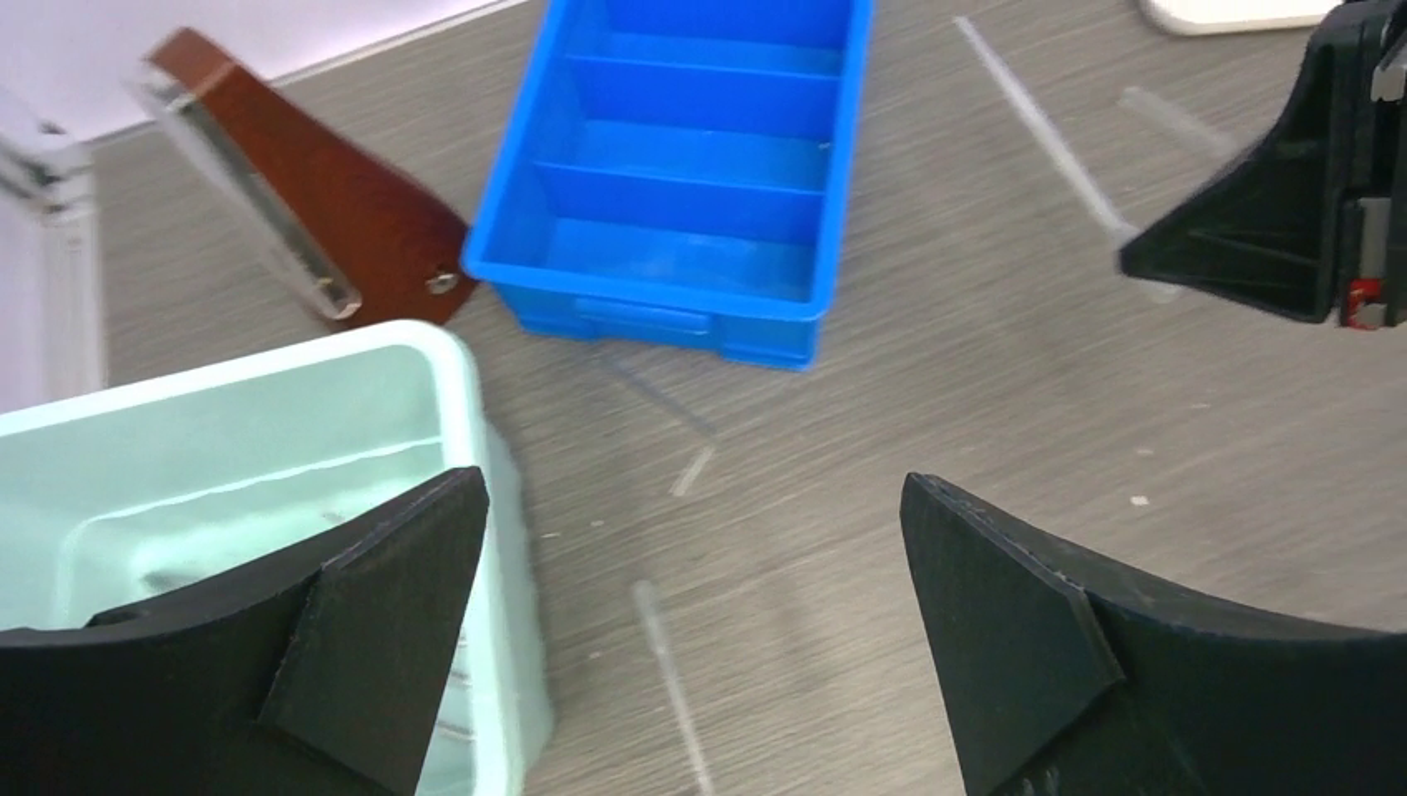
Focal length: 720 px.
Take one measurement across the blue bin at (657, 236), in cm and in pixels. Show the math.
Actual size ≈ 19.7 cm
Opposite edges: (502, 142), (848, 186)
Size in the image = √((848 - 502)² + (186 - 142)²) = 349 px
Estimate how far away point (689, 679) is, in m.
0.387
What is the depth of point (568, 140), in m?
0.483
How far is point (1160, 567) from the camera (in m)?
0.385
